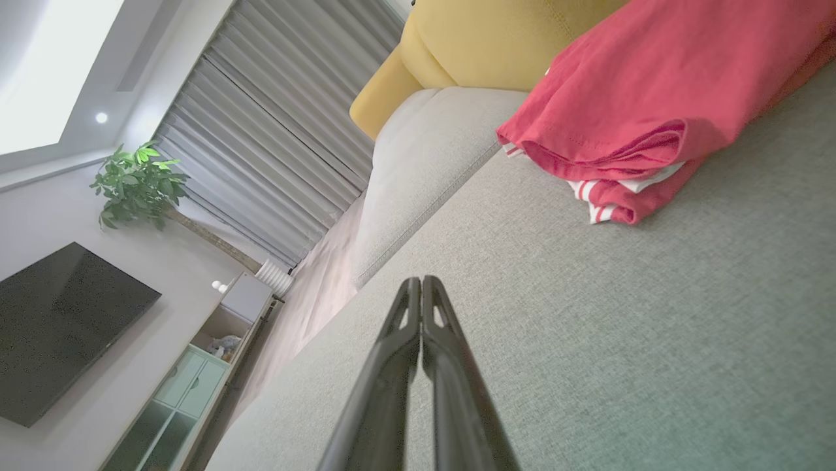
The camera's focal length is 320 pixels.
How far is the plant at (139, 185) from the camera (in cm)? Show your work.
Actual span ≈ 69.7 cm
Endpoints: (111, 228), (156, 161)
Span in the image = √((156 - 111)² + (228 - 161)²) = 81 px
Distance = focal length × actual span / span in the image = 320 × 69.7 / 81 = 275.4 cm
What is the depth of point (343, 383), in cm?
31.8
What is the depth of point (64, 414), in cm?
167.1
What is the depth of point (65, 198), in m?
2.52
